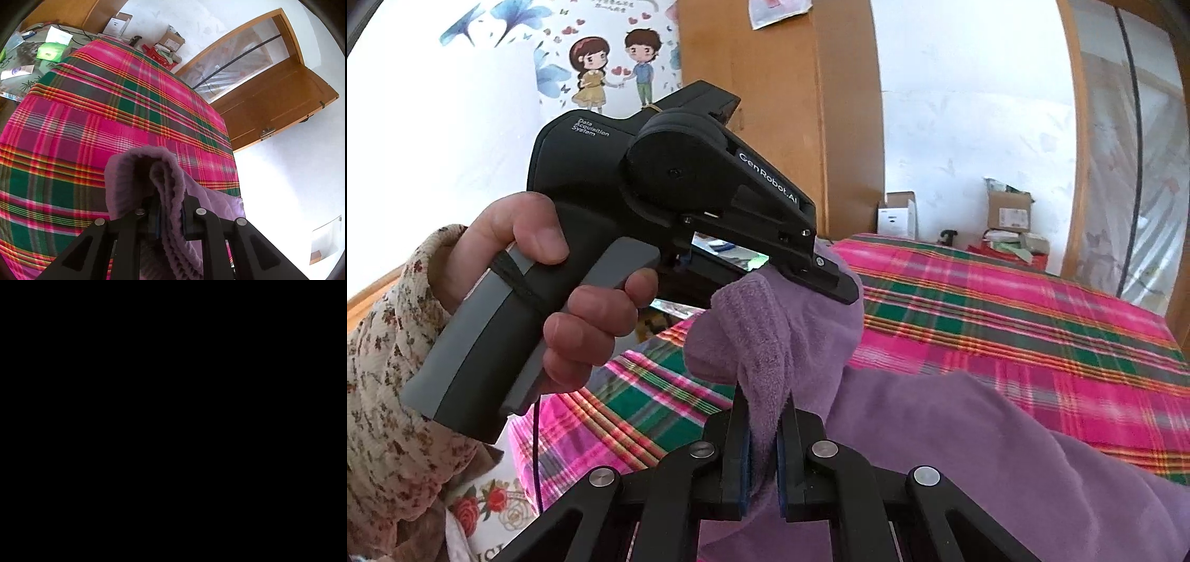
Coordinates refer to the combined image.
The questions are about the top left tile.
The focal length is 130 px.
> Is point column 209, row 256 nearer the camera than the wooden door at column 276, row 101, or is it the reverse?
Closer: point column 209, row 256
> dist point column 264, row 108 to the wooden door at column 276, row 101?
Best guess: 17.0cm.
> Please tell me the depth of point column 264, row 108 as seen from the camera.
About 111.7cm.
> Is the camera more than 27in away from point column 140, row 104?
no
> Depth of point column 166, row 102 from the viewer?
Maybe 38.4cm.
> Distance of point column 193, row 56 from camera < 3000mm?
yes
